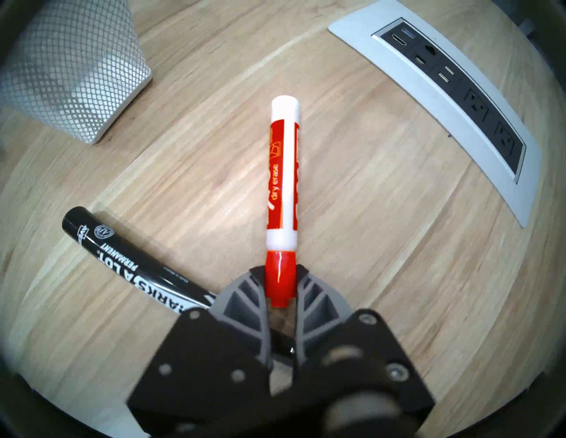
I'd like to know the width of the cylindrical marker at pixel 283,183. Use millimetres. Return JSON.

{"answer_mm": 16}

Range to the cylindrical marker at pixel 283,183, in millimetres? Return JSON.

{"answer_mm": 112}

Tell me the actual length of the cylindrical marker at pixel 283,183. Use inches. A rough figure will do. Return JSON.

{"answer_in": 5}

